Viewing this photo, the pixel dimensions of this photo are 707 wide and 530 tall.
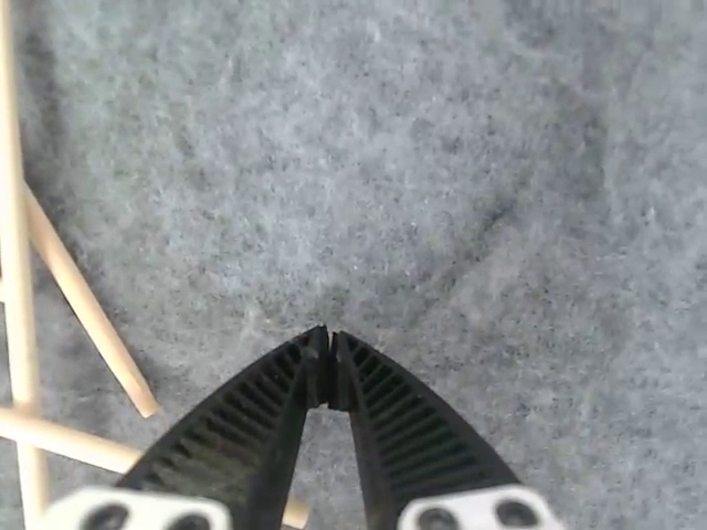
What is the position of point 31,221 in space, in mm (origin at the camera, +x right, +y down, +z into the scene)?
(-80, -11, 120)

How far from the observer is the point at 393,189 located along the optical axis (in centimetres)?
13.6

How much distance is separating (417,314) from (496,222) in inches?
1.35

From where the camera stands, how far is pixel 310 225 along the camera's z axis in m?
0.133

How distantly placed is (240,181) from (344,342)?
50 mm

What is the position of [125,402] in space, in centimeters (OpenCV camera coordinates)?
(-6.2, 3.6, 13.0)

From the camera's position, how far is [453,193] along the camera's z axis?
0.138 meters

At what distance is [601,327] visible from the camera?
14.9 centimetres

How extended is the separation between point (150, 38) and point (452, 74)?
7.7 cm

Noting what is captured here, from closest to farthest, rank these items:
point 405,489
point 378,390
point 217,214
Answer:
point 405,489 < point 378,390 < point 217,214

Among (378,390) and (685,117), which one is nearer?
(378,390)

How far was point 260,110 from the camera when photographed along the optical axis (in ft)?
0.420

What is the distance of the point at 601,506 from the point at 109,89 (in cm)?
18.3

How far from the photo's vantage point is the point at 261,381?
10.6cm

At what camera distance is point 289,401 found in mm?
101

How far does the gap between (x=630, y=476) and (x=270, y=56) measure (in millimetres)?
163

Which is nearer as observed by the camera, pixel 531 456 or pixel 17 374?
pixel 17 374

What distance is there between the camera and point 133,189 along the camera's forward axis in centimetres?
12.5

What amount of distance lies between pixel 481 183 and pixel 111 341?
0.345 feet

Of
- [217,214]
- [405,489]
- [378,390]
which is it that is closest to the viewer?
[405,489]

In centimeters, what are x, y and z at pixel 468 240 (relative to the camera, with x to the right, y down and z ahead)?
(2.9, -0.7, 14.0)

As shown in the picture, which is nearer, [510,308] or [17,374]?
[17,374]

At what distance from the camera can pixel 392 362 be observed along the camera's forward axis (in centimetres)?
11.3
